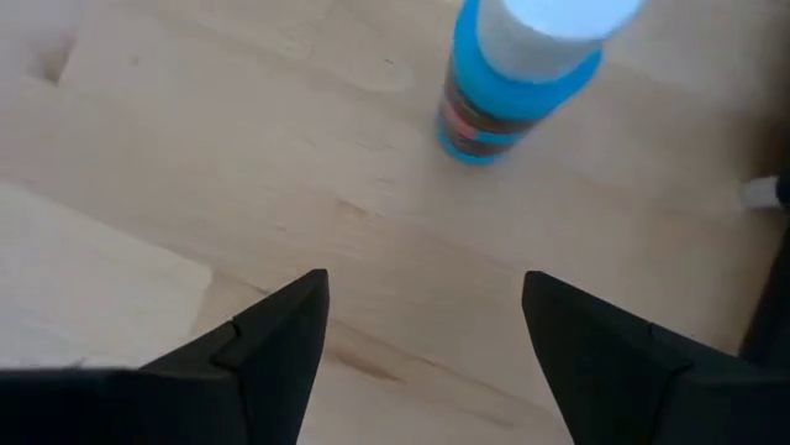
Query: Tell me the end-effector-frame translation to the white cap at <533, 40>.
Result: right: 14 mm, then up: 61 mm, then back: 19 mm
